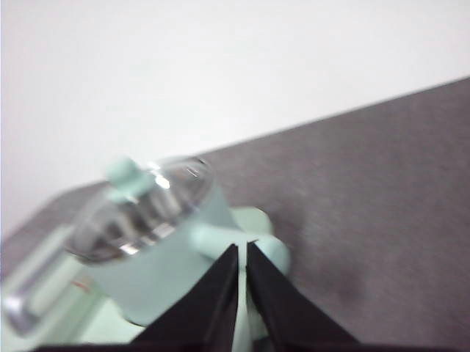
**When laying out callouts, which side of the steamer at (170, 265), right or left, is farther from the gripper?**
left

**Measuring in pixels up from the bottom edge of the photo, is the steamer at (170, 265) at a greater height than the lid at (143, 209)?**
no

